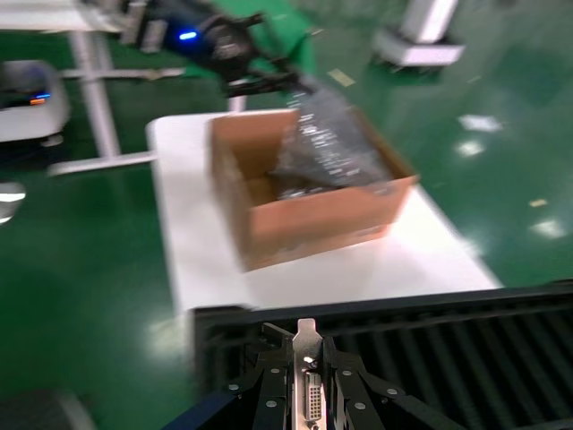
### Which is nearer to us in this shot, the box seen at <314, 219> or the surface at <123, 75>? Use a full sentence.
Between the box seen at <314, 219> and the surface at <123, 75>, the one that comes first in depth is the box seen at <314, 219>.

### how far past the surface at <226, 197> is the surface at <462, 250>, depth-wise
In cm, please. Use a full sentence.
With the surface at <226, 197> set to zero depth, the surface at <462, 250> sits at 10.1 cm.

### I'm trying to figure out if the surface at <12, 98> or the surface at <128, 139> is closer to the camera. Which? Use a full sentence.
Of the two, the surface at <12, 98> and the surface at <128, 139>, the one nearest the camera is the surface at <12, 98>.

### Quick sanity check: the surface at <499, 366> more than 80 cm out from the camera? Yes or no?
No

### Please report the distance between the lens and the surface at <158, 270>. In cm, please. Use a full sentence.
The z-distance from the camera to the surface at <158, 270> is 138.9 cm.

